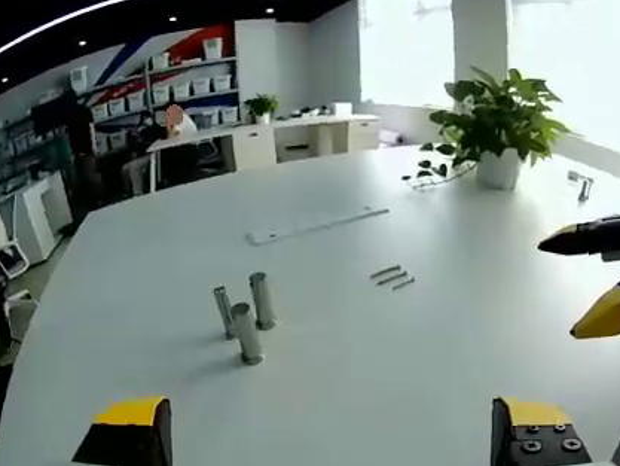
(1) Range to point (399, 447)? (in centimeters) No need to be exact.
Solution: Approx. 20 cm.
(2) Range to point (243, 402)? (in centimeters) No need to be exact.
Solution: Approx. 26 cm.
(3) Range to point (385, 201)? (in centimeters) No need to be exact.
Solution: Approx. 72 cm.
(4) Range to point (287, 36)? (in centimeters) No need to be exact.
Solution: Approx. 511 cm.
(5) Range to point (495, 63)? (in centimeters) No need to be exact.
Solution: Approx. 213 cm.
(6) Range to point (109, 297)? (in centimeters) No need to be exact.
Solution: Approx. 43 cm.
